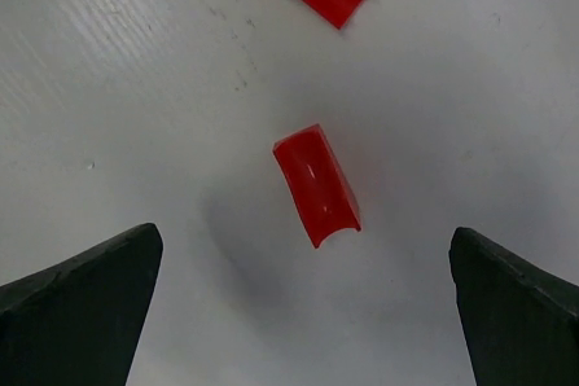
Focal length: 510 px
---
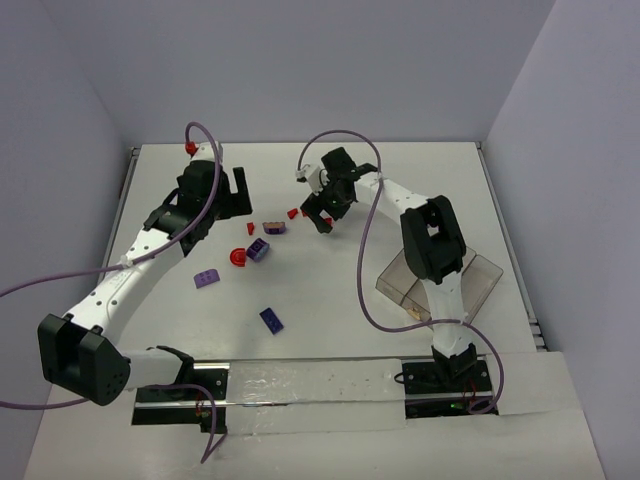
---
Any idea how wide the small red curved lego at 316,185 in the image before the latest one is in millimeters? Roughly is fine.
roughly 18 mm

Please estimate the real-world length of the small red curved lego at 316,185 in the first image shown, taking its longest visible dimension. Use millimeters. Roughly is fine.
roughly 34 mm

